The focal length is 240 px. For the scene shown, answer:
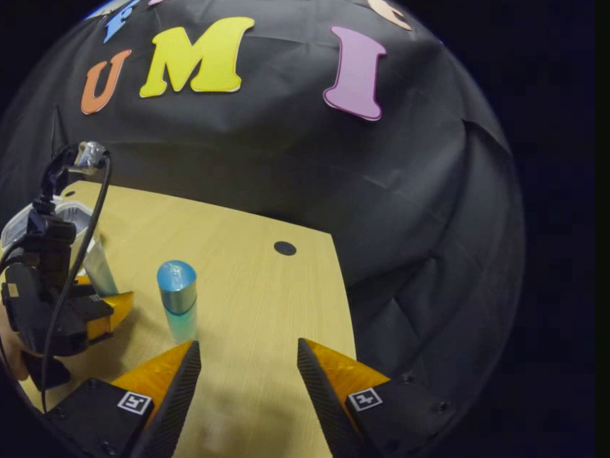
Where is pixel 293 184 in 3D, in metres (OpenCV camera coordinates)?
(-0.027, -0.142, 0.663)

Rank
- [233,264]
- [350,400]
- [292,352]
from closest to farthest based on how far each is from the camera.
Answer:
[350,400] → [292,352] → [233,264]

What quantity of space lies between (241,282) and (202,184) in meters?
0.405

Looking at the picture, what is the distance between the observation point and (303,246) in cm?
60.6

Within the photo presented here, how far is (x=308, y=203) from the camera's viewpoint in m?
0.697

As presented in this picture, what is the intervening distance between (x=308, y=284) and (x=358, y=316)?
0.656m

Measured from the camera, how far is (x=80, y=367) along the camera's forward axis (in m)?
0.143

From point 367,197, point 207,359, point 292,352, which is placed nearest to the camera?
point 207,359

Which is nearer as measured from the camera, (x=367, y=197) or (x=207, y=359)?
(x=207, y=359)

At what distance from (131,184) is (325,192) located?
2.122ft

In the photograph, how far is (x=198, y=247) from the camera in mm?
467

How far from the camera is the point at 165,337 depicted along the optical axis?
0.837 feet

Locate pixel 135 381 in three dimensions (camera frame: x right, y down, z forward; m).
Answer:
(-0.072, 0.078, 0.064)

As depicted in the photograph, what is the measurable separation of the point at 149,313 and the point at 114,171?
0.663 meters

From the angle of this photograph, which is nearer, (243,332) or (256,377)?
(256,377)

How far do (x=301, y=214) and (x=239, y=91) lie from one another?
43.6cm

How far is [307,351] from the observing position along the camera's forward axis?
0.402ft

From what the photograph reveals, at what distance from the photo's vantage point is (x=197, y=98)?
514 millimetres

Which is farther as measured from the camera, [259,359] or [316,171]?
[316,171]

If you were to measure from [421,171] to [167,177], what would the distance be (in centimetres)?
78.2

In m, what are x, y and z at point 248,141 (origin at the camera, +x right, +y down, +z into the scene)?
(-0.133, -0.269, 0.585)

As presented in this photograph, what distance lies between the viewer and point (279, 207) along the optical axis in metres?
0.700

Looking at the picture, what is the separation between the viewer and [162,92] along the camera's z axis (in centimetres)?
49.9
